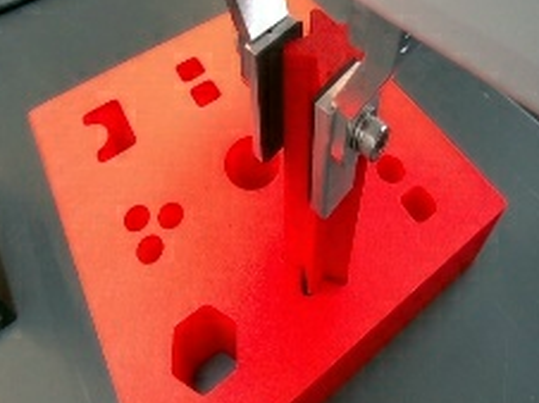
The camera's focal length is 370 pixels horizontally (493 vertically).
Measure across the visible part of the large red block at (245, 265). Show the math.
Real size ≈ 23.9 cm
Edges: (76, 87), (350, 376)
Size in pixels = √((350 − 76)² + (376 − 87)²) = 398 px
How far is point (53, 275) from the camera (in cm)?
25.7
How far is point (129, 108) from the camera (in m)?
0.255
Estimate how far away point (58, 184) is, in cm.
22.6
